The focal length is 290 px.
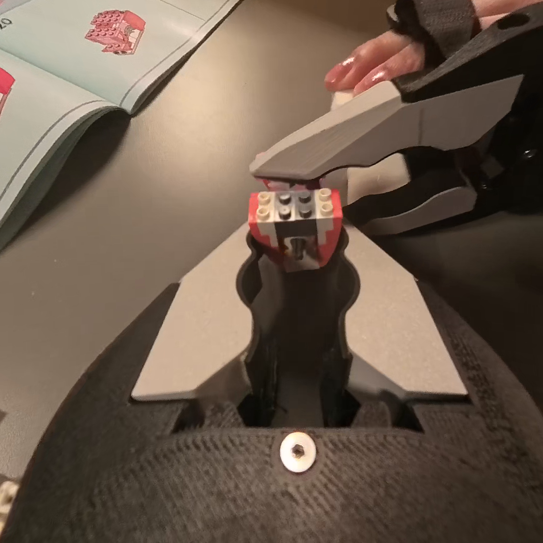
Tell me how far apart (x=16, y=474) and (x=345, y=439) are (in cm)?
14.1

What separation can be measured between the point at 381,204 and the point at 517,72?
7.3cm

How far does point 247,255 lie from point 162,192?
90 mm

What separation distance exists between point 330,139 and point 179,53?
0.160 meters

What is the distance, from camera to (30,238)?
0.513 ft

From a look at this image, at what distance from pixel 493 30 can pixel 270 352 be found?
149 mm

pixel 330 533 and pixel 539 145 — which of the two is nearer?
pixel 330 533

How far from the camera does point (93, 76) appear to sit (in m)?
0.185

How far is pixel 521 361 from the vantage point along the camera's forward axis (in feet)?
0.502

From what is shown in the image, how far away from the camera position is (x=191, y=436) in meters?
0.056

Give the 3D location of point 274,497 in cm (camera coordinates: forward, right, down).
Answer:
(4.8, 0.1, 3.4)

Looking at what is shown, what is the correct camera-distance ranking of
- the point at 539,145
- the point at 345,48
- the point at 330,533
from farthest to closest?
the point at 345,48 → the point at 539,145 → the point at 330,533

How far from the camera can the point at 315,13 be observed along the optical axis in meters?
0.228

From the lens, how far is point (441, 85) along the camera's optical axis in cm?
8.7

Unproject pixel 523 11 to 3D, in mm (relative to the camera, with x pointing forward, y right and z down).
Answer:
(78, 79, -82)

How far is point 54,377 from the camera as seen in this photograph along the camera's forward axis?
0.139 metres

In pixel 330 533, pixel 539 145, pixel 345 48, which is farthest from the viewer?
pixel 345 48

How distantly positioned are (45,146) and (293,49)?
0.178m

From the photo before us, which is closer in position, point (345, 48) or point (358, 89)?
point (358, 89)

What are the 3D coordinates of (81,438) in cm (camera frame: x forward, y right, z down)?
(6.2, -3.5, 3.1)

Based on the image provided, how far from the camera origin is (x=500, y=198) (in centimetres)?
13.6

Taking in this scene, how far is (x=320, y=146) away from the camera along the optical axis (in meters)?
0.109

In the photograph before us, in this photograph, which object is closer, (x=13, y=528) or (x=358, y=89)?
(x=13, y=528)
